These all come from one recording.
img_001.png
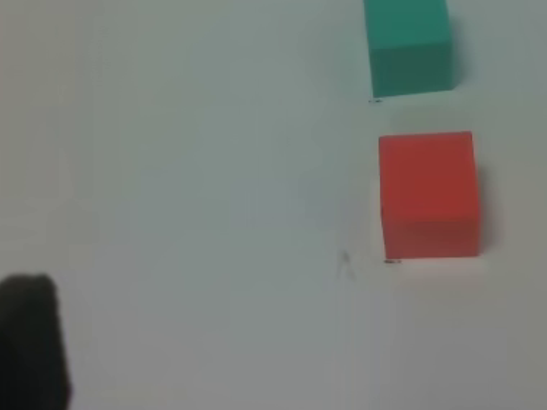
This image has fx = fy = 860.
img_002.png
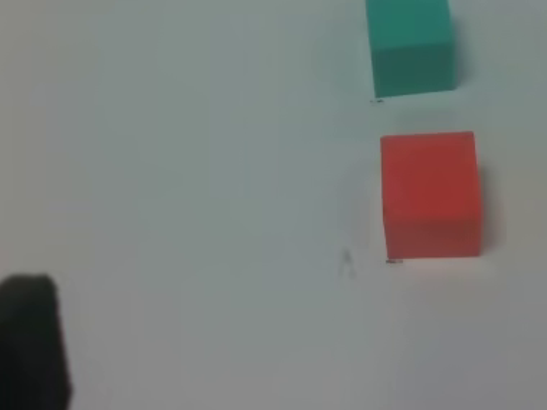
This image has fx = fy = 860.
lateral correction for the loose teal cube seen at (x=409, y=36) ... right by 3.7 cm
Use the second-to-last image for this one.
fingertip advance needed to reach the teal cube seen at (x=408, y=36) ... 27.4 cm
